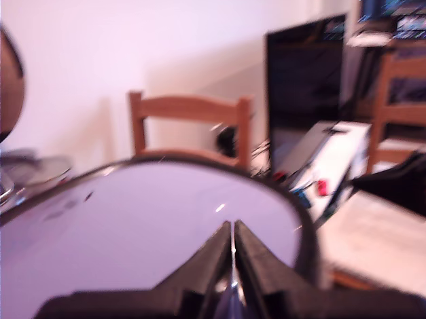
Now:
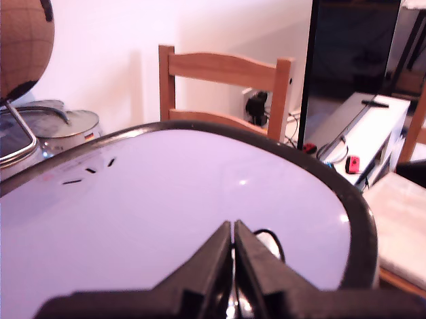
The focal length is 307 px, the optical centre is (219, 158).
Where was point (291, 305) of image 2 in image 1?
on the gripper
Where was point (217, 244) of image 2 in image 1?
on the gripper
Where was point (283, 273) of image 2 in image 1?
on the gripper
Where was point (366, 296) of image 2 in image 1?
on the gripper
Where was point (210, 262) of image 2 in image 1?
on the gripper
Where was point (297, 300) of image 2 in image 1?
on the gripper
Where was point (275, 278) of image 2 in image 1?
on the gripper
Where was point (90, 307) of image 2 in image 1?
on the gripper
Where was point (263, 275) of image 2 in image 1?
on the gripper
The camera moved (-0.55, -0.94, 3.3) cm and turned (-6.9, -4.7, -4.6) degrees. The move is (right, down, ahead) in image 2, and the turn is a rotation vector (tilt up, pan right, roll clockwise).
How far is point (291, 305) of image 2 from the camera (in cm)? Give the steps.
Same point in image 1: it moves with the camera, so can't triangulate
Estimated depth ≈ 5.4 cm
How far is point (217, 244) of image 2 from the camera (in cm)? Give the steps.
Same point in image 1: it moves with the camera, so can't triangulate
Estimated depth ≈ 10.7 cm
